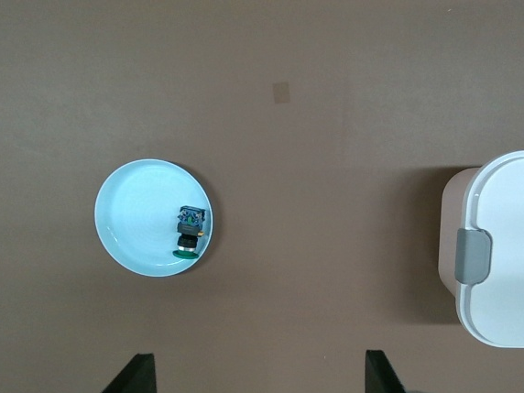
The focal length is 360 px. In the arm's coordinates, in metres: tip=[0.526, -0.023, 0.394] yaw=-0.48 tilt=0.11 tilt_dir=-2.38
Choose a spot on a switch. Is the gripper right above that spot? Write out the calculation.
Switch: pixel (189, 231)
Where the gripper would land: (287, 215)
Gap right in the picture: about -0.147 m
Gap up in the picture: about -0.016 m
Picture right, in the arm's axes = (cos(yaw), sin(yaw)) = (cos(-0.48), sin(-0.48)) = (0.887, -0.462)
Picture up, in the arm's axes = (-sin(yaw), cos(yaw)) = (0.462, 0.887)
Move = gap right * picture right + gap up * picture up = -0.147 * (0.887, -0.462) + (-0.016) * (0.462, 0.887) = (-0.138, 0.054) m
New position = tip + move = (0.526, -0.023) + (-0.138, 0.054) = (0.388, 0.031) m
Length of the move = sqrt((-0.138)^2 + 0.054^2) = 0.148 m
Lined up (within 0.02 m)? 0.148 >= 0.02, so no
